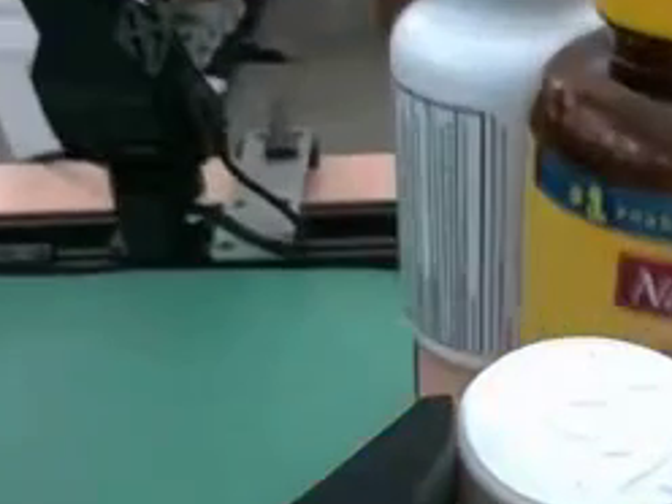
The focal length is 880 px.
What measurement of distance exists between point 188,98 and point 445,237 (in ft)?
1.063

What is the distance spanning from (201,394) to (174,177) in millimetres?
152

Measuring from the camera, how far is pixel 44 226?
2.071 ft

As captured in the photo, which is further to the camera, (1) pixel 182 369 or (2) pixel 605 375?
(1) pixel 182 369

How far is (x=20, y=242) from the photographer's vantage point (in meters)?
0.620

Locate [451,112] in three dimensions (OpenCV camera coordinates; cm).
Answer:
(2.9, -3.5, 21.9)

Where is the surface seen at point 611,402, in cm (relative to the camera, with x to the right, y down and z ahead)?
(3.2, 1.7, 9.7)

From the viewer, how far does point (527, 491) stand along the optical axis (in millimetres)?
87

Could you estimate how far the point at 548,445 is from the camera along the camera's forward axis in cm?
9.2

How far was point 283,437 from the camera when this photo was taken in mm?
452

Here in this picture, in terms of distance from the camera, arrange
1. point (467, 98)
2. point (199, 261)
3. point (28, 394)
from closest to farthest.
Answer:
1. point (467, 98)
2. point (28, 394)
3. point (199, 261)

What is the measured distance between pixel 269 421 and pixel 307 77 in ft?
9.008

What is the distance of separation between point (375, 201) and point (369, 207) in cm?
1.4

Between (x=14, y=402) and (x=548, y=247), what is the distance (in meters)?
0.388

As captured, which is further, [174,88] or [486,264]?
[174,88]

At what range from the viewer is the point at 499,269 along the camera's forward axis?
23.6 cm

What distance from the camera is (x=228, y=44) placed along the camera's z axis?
3.215m

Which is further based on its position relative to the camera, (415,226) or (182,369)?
(182,369)

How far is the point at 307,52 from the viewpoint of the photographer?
3321 millimetres

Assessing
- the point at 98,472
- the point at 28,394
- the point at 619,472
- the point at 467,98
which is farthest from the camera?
the point at 28,394

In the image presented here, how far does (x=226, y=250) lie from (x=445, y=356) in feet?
1.121

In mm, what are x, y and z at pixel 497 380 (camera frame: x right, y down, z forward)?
(19, 15, 103)

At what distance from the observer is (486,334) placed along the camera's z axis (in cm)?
25.1
